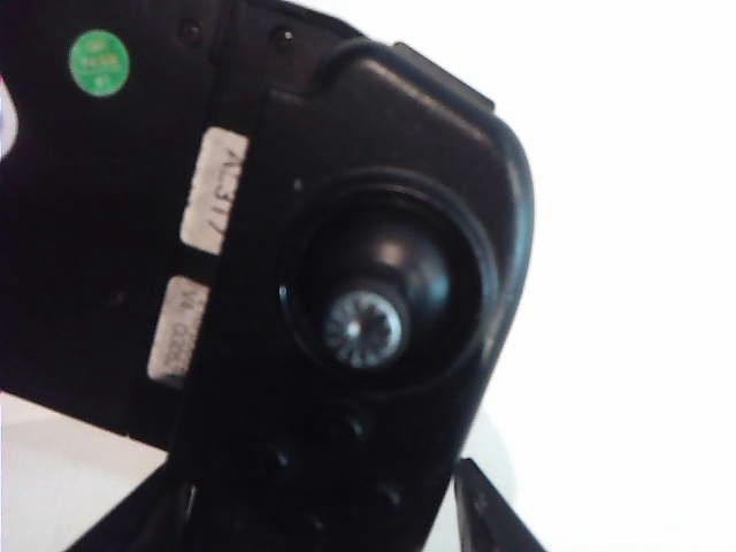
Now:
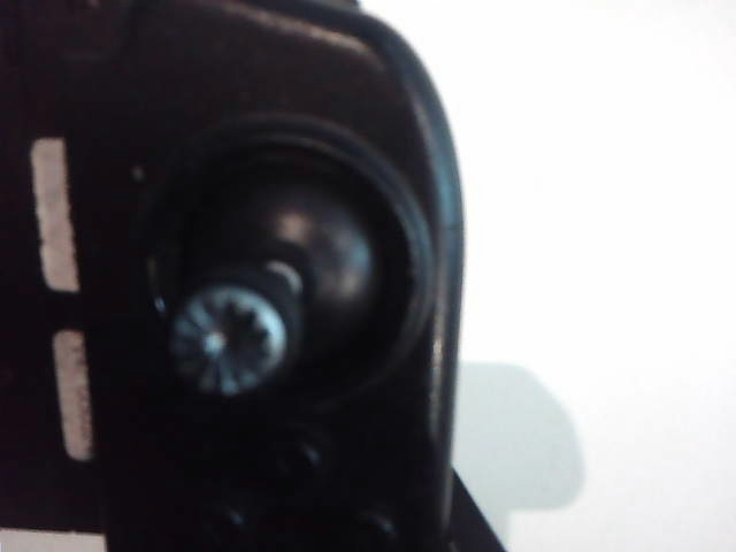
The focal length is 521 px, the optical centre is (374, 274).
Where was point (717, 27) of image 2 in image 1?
out of view
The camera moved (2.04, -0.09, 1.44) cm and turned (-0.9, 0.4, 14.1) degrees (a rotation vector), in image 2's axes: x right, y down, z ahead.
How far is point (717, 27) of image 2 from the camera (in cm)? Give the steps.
Match in image 1: out of view, so can't triangulate
Estimated depth ≈ 8.5 cm
